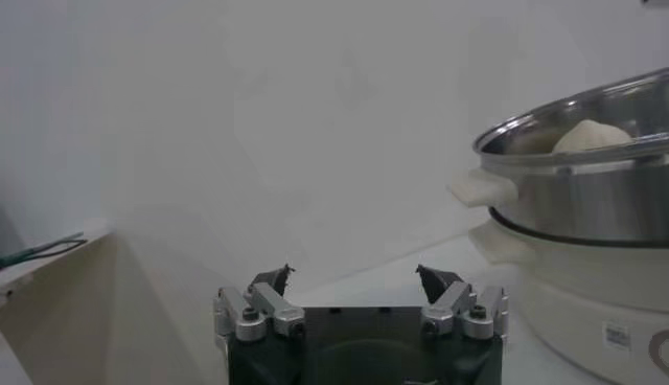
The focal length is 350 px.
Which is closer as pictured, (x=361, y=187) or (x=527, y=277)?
(x=527, y=277)

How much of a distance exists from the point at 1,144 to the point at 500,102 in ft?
2.957

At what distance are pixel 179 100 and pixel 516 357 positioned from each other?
2.054 feet

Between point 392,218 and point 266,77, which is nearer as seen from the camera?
point 266,77

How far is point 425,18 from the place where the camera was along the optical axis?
0.591 meters

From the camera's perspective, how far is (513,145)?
410 mm

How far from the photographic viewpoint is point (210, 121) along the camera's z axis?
0.614m

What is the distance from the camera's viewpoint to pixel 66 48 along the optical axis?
57.6 cm

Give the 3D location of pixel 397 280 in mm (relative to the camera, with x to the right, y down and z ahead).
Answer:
(108, 153, 605)

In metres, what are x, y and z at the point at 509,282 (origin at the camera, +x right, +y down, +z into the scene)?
(0.250, 0.128, 0.493)

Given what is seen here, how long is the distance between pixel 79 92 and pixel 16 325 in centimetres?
49.4

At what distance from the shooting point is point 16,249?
25.76 inches

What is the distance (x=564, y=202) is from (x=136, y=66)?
654mm

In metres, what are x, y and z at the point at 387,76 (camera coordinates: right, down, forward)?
(0.091, -0.208, 0.611)

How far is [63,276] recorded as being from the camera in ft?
2.180

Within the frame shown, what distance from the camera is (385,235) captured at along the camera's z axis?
26.65 inches

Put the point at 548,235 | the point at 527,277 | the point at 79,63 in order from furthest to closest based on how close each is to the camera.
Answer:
the point at 79,63
the point at 527,277
the point at 548,235

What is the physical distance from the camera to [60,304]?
0.678m

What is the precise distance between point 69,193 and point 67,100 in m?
0.166

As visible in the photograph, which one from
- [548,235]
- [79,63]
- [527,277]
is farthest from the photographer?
[79,63]

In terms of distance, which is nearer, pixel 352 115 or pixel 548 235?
pixel 548 235

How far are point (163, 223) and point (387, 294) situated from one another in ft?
1.427

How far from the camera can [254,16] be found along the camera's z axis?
57.9 cm
